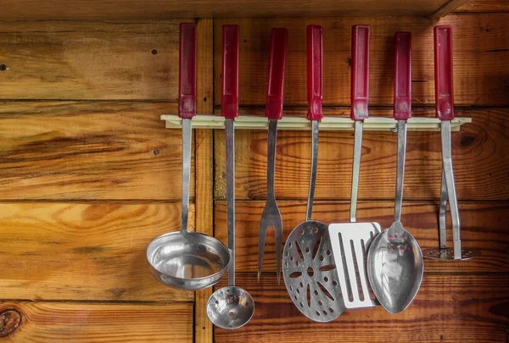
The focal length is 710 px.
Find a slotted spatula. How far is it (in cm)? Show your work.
Pixel: (354, 231)
Edges: (351, 307), (361, 25)
Size in pixels = sqrt((361 - 351)**2 + (307 - 25)**2) = 282 px
Real size ~ 31.7 cm
Distance = focal length * real size / size in pixels = 710 * 31.7 / 282 = 79.8 cm
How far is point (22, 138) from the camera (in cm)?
84.7
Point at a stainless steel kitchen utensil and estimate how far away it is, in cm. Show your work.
Pixel: (230, 296)
Edges: (230, 24), (230, 327)
Size in pixels = 327 - 24 = 303 px
Real size ~ 34.5 cm
Distance = focal length * real size / size in pixels = 710 * 34.5 / 303 = 80.8 cm
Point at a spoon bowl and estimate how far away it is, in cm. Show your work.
Pixel: (395, 268)
Edges: (395, 221), (395, 312)
Size in pixels = 312 - 221 = 91 px
Real size ~ 10.4 cm
Distance = focal length * real size / size in pixels = 710 * 10.4 / 91 = 81.1 cm
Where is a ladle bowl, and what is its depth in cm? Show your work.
Pixel: (187, 260)
Edges: (147, 257), (228, 262)
Size in pixels = sqrt((228 - 147)**2 + (262 - 257)**2) = 81 px
Real size ~ 9.3 cm
Distance = focal length * real size / size in pixels = 710 * 9.3 / 81 = 81.5 cm
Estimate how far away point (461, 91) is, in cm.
83.9
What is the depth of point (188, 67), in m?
0.787
